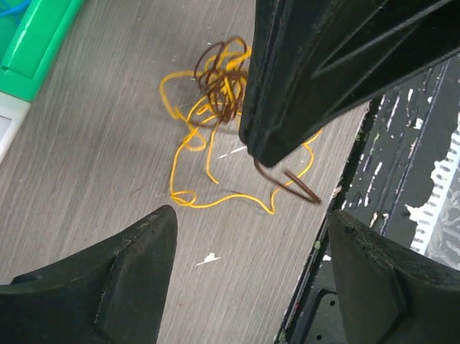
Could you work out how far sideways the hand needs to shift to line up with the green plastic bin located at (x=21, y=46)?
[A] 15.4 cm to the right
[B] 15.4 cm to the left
[B] 15.4 cm to the left
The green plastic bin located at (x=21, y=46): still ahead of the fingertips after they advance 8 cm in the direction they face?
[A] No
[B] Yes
[B] Yes
